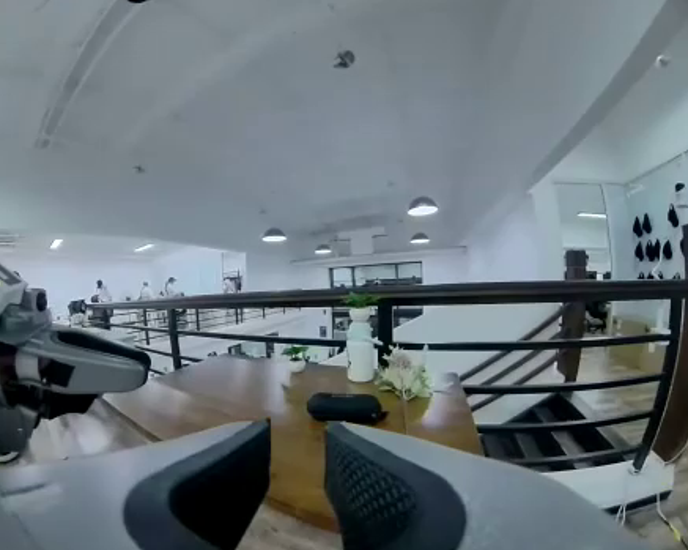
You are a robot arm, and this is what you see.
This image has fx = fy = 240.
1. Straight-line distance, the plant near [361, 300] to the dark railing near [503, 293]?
About 51.8 cm, straight-line.
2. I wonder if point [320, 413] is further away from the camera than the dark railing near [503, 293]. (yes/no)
No
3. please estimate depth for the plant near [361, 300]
It's about 69.7 cm away.
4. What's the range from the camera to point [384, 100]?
Its depth is about 284.5 cm.
